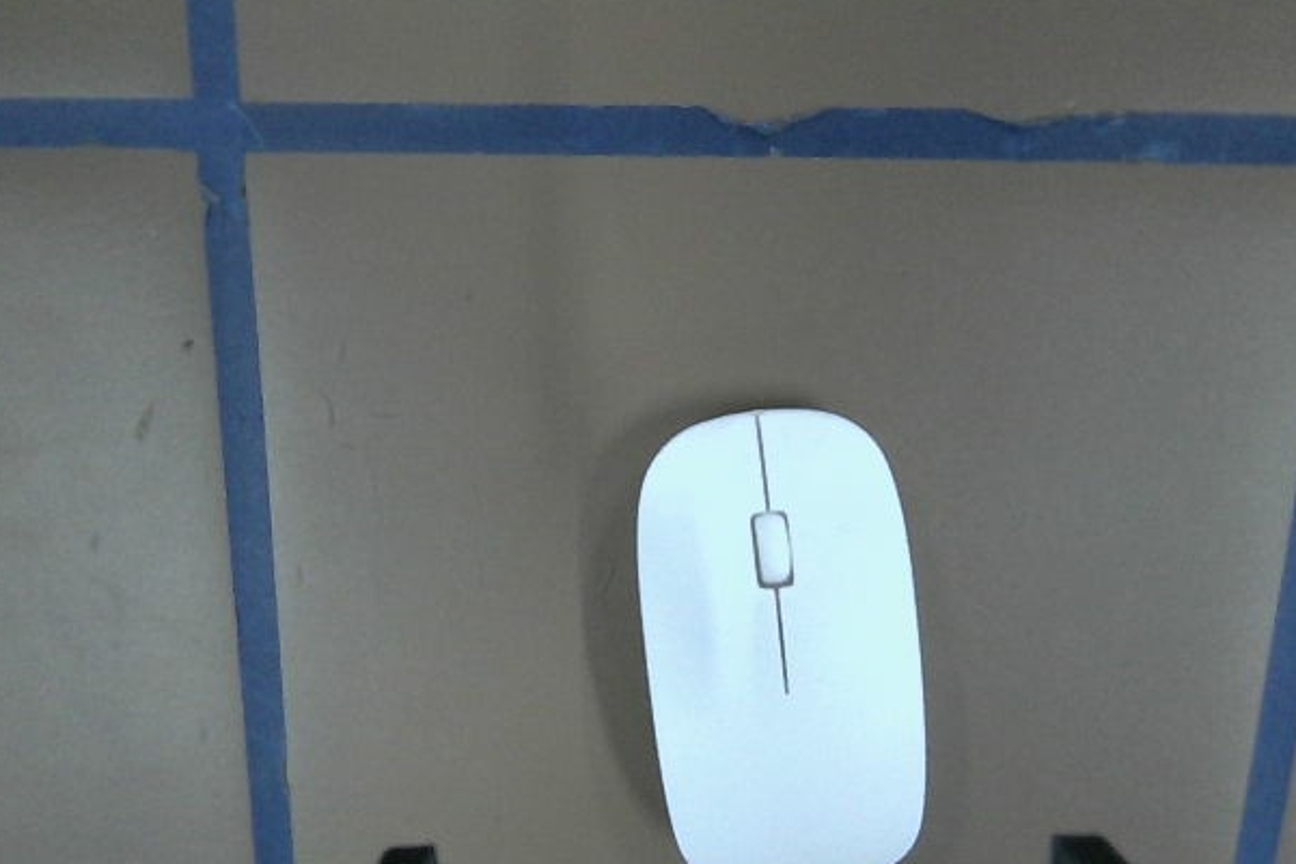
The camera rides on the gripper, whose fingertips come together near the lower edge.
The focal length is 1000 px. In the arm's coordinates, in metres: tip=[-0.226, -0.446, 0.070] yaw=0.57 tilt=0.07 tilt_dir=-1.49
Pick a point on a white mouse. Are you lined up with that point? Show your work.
White mouse: pixel (779, 675)
Going straight down, the gripper lands at: (728, 727)
Gap right in the picture ≈ 0.011 m
Gap up in the picture ≈ 0.012 m
Picture right, in the arm's axes = (cos(yaw), sin(yaw)) = (cos(0.57), sin(0.57)) = (0.842, 0.540)
Picture up, in the arm's axes = (-sin(yaw), cos(yaw)) = (-0.540, 0.842)
Move = gap right × picture right + gap up × picture up = 0.011 × (0.842, 0.540) + 0.012 × (-0.540, 0.842) = (0.003, 0.016) m
New position = tip + move = (-0.226, -0.446) + (0.003, 0.016) = (-0.223, -0.430) m
Distance to move = √(0.003² + 0.016²) = 0.016 m
Lined up (within 0.02 m)? 0.016 < 0.02, so yes
